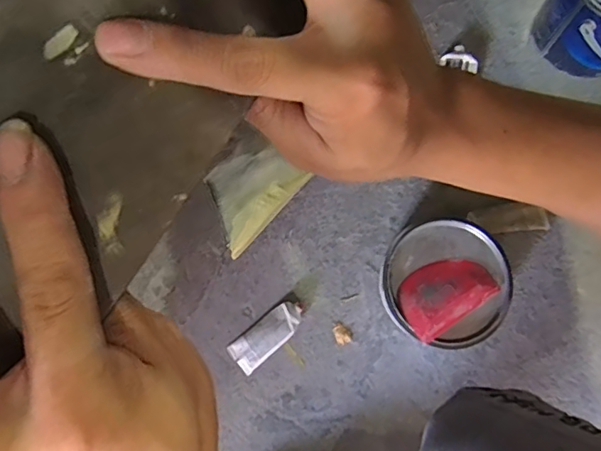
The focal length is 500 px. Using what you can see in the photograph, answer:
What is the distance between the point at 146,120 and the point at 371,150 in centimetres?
8.7

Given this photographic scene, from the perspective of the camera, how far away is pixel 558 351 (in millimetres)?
662

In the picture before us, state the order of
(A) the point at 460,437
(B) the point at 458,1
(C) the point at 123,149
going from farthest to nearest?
(B) the point at 458,1, (A) the point at 460,437, (C) the point at 123,149

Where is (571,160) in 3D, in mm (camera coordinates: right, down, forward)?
(142, -34, 251)

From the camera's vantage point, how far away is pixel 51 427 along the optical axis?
0.158 m

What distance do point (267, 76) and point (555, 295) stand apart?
0.630m

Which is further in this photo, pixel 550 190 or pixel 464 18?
pixel 464 18

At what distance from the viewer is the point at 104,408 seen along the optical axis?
166mm

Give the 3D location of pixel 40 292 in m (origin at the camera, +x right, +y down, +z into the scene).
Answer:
(-0.073, 0.018, 0.155)

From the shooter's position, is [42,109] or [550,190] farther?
[550,190]

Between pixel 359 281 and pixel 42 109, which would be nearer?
pixel 42 109

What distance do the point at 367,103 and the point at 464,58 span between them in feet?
1.957

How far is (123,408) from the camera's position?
17.1 cm

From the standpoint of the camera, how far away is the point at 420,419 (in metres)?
0.669

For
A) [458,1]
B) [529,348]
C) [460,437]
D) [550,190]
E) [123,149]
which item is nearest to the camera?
[123,149]

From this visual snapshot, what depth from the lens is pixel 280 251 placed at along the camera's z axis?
2.344 ft

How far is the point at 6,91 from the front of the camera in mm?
151

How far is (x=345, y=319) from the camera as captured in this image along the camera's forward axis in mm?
698

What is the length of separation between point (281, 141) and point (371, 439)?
1.821 feet

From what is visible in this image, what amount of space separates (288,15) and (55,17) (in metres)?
0.083

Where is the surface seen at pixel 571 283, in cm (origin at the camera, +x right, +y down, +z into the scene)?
(36.6, 7.4, 66.9)

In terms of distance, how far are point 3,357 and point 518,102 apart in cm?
24.3

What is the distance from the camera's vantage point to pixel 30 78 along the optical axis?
0.153 meters
